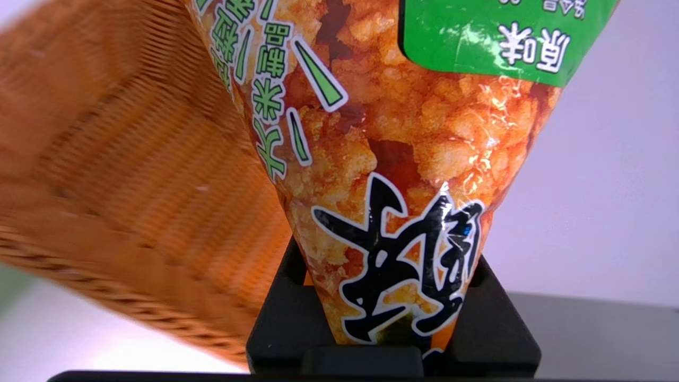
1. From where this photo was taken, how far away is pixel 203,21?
Around 6.4cm
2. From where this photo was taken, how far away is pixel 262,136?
Around 6.2cm
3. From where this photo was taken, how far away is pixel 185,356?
Around 28.3cm
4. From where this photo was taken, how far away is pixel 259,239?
Around 32.6cm
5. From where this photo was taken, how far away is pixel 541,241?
Around 36.9cm
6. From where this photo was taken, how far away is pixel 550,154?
Around 30.0cm
